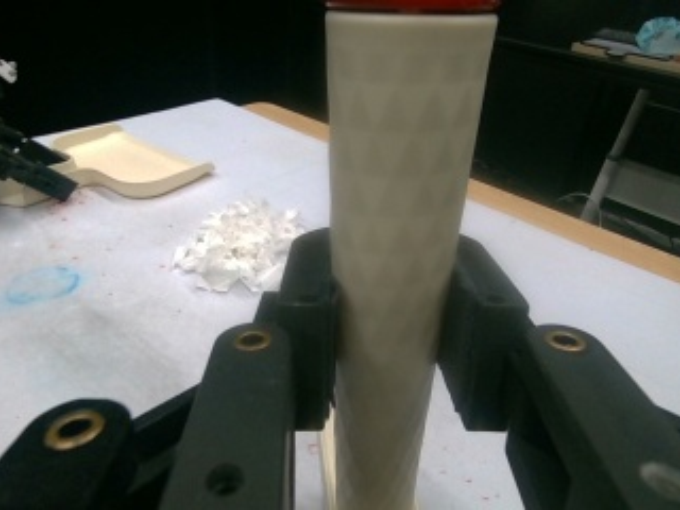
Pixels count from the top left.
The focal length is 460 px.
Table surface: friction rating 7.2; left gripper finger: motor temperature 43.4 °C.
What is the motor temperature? 43.4 °C
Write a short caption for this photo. A robot gripper holds a pale, patterned handle above a table with a dustpan and a pile of white scraps.
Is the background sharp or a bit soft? A bit soft
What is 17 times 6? 102
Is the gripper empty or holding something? The gripper is holding something.
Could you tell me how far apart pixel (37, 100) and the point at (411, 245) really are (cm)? 124.4
